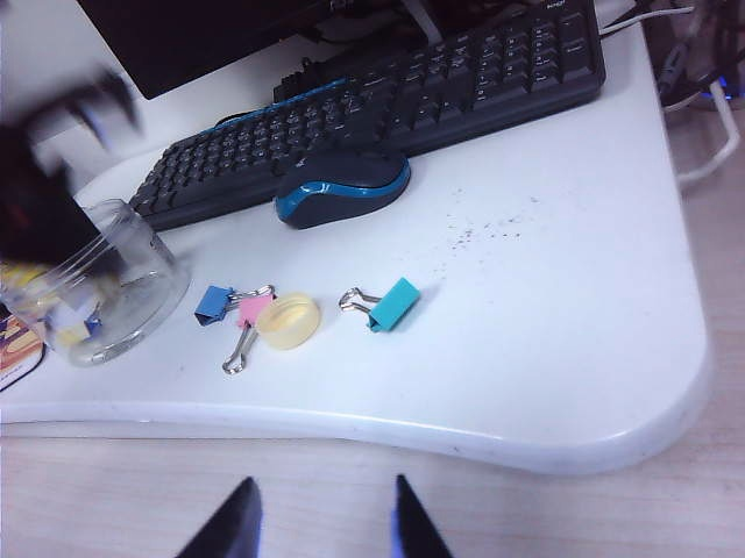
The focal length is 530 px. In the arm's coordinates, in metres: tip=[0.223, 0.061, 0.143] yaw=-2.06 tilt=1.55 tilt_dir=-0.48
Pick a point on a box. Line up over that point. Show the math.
Box: pixel (141, 285)
Where the gripper would land: below the picture
Error right in the picture: about -0.201 m
Error up in the picture: about 0.250 m
Picture right, in the arm's axes = (cos(yaw), sin(yaw)) = (cos(-2.06), sin(-2.06)) = (-0.470, -0.883)
Picture up, in the arm's axes = (-sin(yaw), cos(yaw)) = (0.883, -0.470)
Move = error right * picture right + error up * picture up = -0.201 * (-0.470, -0.883) + 0.250 * (0.883, -0.470) = (0.315, 0.060) m
Goal = tip + move = (0.223, 0.061) + (0.315, 0.060) = (0.538, 0.121) m
Length of the move = sqrt(0.315^2 + 0.060^2) = 0.321 m
Lined up already (within 0.02 m)? 0.321 >= 0.02, so no
